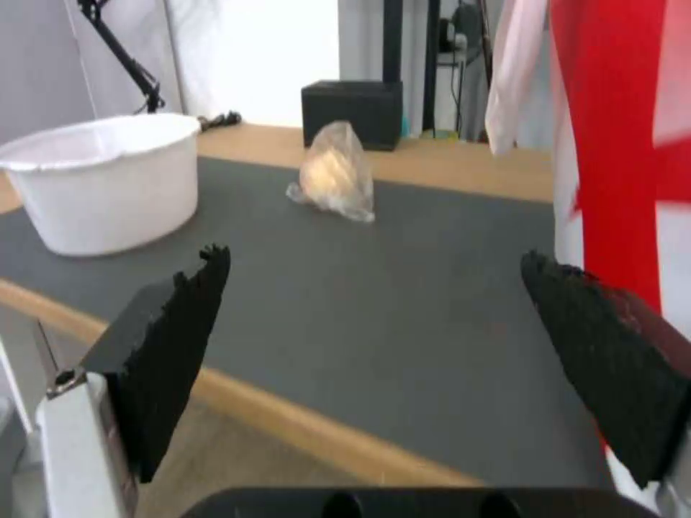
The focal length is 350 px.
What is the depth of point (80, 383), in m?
0.068
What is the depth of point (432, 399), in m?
0.258
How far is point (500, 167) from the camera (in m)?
0.623
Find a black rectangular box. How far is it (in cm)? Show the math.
Location: (371, 105)
Opposite edges: (302, 114), (402, 116)
Span in pixels = √((402 - 302)² + (116 - 114)²) = 100 px
True span ≈ 21.3 cm
Depth = focal length × true span / span in pixels = 350 × 21.3 / 100 = 74.5 cm
